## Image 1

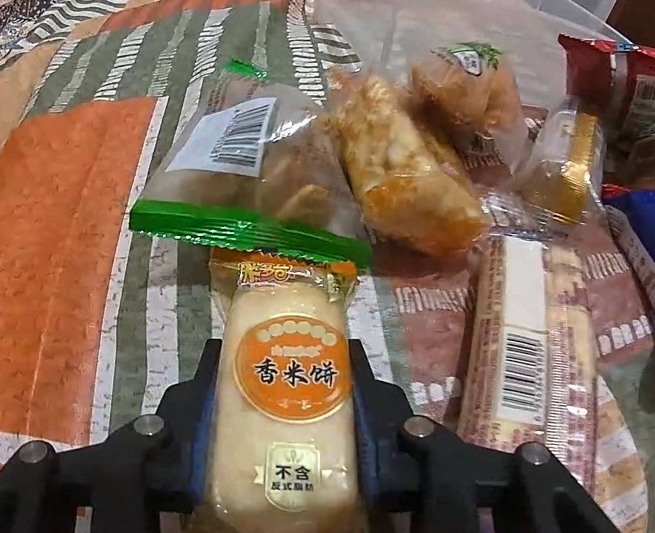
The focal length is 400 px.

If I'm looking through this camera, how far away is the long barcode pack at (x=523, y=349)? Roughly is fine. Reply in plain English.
The camera is 11 cm from the long barcode pack at (x=523, y=349).
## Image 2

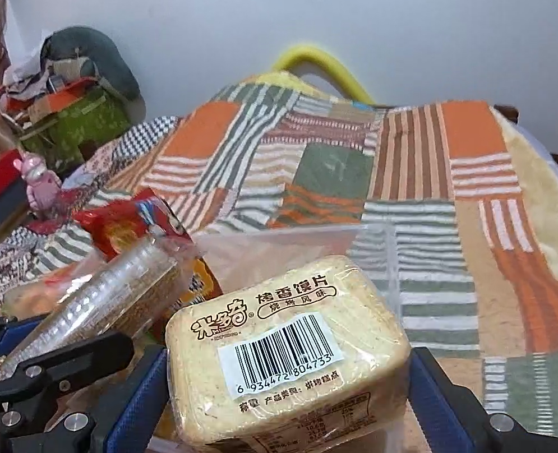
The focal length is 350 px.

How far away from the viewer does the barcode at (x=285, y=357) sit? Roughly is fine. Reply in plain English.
I'd estimate 10 cm.
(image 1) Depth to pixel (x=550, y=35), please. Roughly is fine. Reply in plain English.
It's about 19 cm away.
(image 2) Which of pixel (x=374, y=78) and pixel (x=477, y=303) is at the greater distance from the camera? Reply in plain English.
Farther: pixel (x=374, y=78)
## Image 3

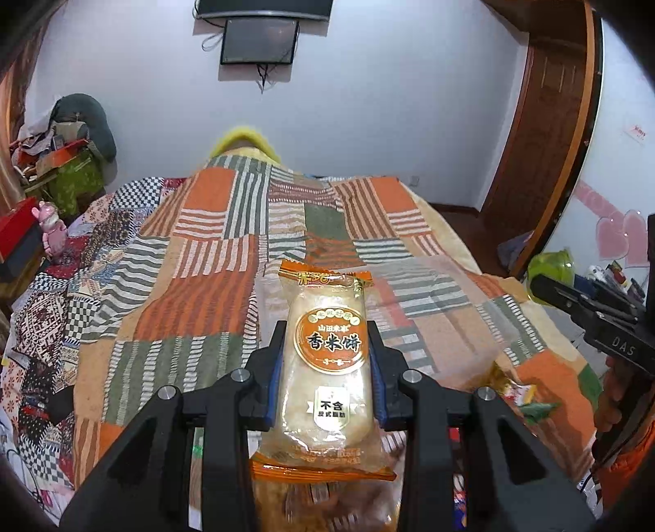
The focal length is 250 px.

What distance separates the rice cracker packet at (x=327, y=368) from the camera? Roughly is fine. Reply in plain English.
Estimated at 9 cm.
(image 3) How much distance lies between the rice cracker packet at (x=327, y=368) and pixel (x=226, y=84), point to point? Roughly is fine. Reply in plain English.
I get 153 cm.
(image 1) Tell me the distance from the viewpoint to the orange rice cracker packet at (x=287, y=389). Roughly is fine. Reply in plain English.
The orange rice cracker packet at (x=287, y=389) sits about 9 cm away.
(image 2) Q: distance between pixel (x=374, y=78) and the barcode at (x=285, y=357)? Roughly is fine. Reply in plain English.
roughly 151 cm
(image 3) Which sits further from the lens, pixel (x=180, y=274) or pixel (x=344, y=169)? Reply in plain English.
Farther: pixel (x=344, y=169)
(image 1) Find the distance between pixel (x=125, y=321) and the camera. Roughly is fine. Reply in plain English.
Around 12 cm.
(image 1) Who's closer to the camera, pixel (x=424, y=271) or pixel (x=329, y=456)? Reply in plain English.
It's pixel (x=329, y=456).
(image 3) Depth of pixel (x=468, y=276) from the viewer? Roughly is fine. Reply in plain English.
It's 40 cm away.
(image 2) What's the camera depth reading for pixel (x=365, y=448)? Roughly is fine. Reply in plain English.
Maybe 15 cm.
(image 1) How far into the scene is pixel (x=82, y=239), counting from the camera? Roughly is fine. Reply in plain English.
Depth: 14 cm.
